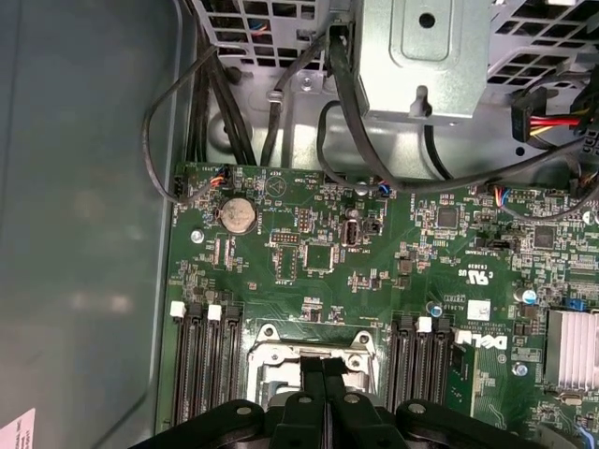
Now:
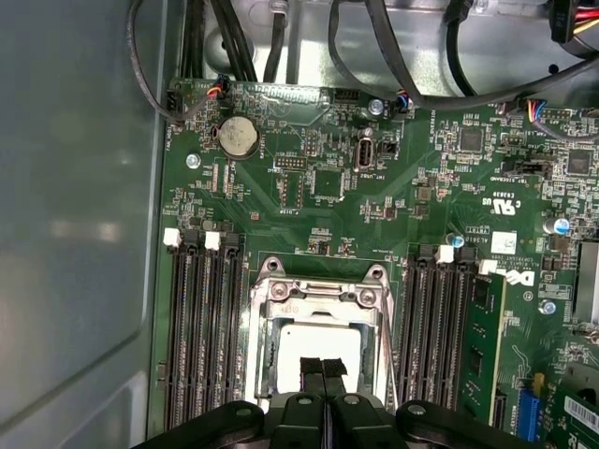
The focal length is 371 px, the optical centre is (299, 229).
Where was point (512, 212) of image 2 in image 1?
[485, 282]
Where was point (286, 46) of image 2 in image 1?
[282, 128]
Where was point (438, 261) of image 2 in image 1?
[418, 330]
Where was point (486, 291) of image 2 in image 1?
[461, 359]
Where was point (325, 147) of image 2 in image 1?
[316, 224]
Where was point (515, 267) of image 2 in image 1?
[489, 332]
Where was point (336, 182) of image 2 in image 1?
[326, 256]
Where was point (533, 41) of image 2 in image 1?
[501, 127]
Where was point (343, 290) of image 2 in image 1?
[333, 355]
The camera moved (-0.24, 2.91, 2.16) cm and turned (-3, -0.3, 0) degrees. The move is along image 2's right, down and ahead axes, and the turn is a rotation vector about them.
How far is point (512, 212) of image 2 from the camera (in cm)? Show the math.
In image 1: (485, 282)
Lens distortion: small
Without the rotation = (485, 282) rotated by (3, 0.3, 0) degrees = (486, 262)
Shift in y = 262 - 212 = 50 px
Pixels from centre = 262 - 229 = 33 px
Depth = (focal length * move down - pixels from centre * move ahead) / shift = (371 * 2.91 - 33 * 2.16) / 50 = (1079.61 - 71.28) / 50 = 1008.33 / 50 = 20.2 cm
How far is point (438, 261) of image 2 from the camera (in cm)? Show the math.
In image 1: (418, 330)
Lens distortion: small
Without the rotation = (418, 330) rotated by (3, 0.3, 0) degrees = (419, 310)
Shift in y = 310 - 261 = 49 px
Pixels from centre = 310 - 229 = 81 px
Depth = (focal length * move down - pixels from centre * move ahead) / shift = (371 * 2.91 - 81 * 2.16) / 49 = (1079.61 - 174.96) / 49 = 904.65 / 49 = 18.5 cm
